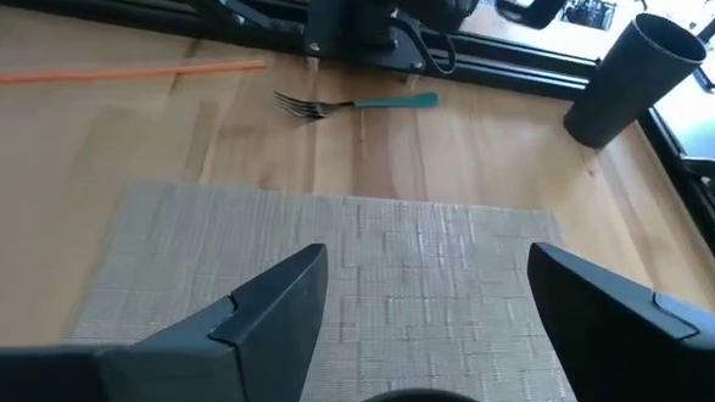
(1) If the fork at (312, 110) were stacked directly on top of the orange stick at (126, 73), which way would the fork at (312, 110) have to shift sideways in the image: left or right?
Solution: left
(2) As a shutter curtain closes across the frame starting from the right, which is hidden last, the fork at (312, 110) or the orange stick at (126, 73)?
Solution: the orange stick
